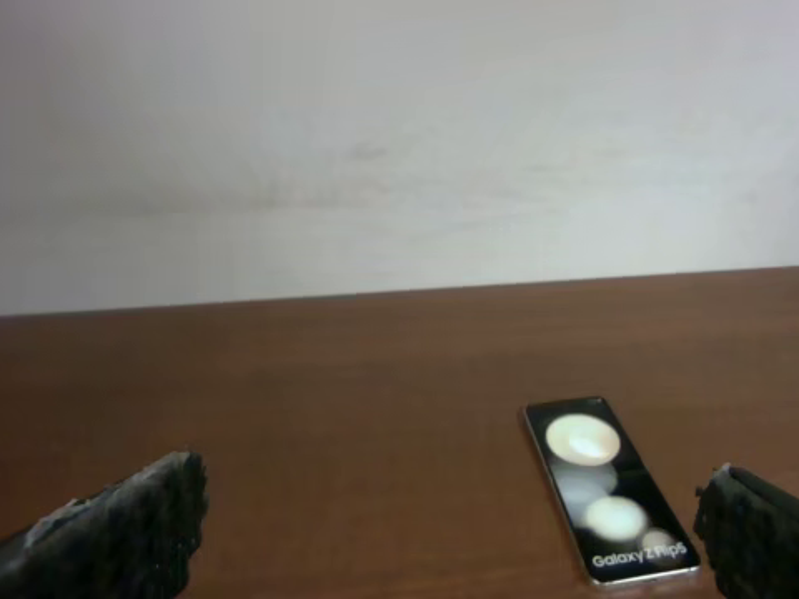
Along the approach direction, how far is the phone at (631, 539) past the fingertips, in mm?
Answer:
168 mm
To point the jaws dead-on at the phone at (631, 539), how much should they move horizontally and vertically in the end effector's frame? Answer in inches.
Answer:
right 4.2 in; down 8.4 in
